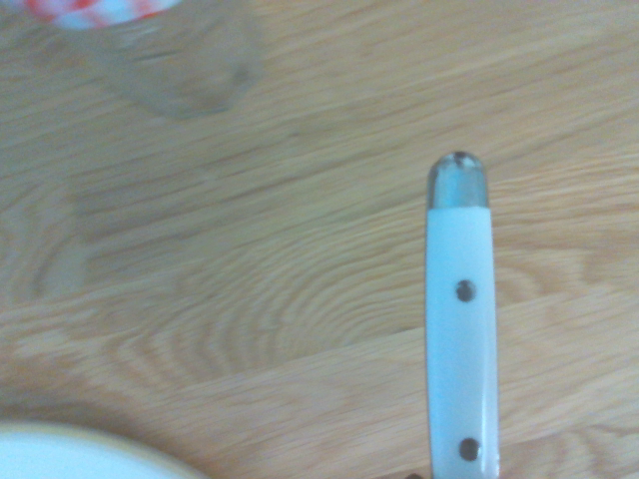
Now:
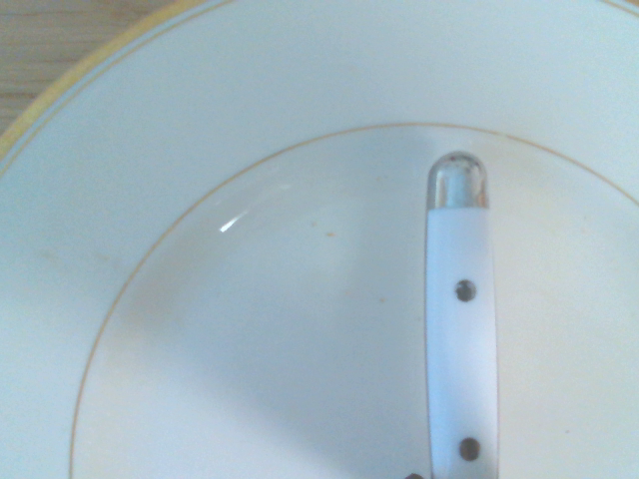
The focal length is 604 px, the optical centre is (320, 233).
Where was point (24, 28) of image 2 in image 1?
out of view
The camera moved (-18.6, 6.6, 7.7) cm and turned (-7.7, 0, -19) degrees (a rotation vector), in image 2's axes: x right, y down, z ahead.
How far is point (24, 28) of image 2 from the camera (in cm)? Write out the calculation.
Same point in image 1: out of view, so can't triangulate
Depth ≈ 15.5 cm
